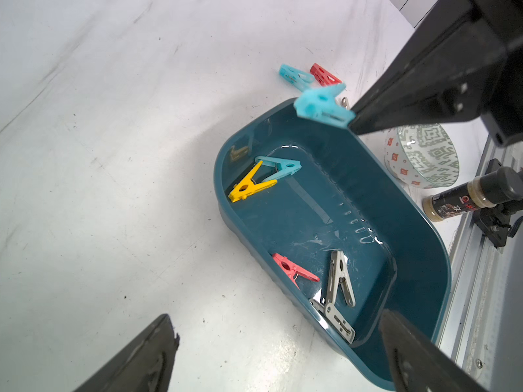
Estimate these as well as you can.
How far ahead along the tool axis is the bowl near [420, 154] from the TCP, in mm? Use a full sentence.
=> The axial distance from the jaws to the bowl near [420, 154] is 286 mm.
How far is it, along the gripper's heading, from the fingertips to the yellow clothespin near [246, 188], in mm? Use a full sentence.
=> The approach-axis offset between the TCP and the yellow clothespin near [246, 188] is 148 mm.
so is the dark teal storage box near [342, 206] left of the tool tip or what
=> No
How far away along the pointing direction is the dark teal storage box near [342, 206] from the gripper fingertips, in mm? Use a full sentence.
=> In the gripper's forward direction, the gap from the tips to the dark teal storage box near [342, 206] measures 182 mm.
How far is the yellow clothespin near [246, 188] displaced sideways from the gripper fingers, in mm? Use a full sentence.
=> The sideways correction needed to align the end effector with the yellow clothespin near [246, 188] is 24 mm left.
